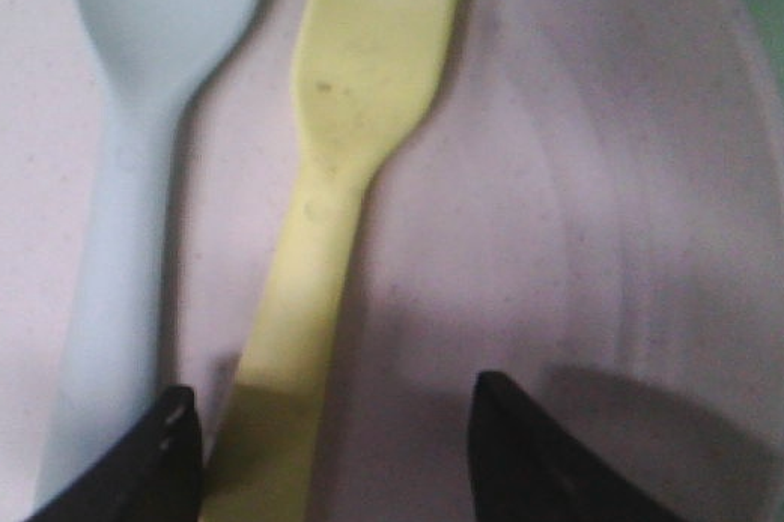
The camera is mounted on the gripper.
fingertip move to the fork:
Right 0.4 cm, up 6.1 cm, forward 2.7 cm.
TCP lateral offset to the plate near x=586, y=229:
Right 3.9 cm.
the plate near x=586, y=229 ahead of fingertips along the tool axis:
1.9 cm.
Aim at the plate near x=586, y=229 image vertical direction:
Up.
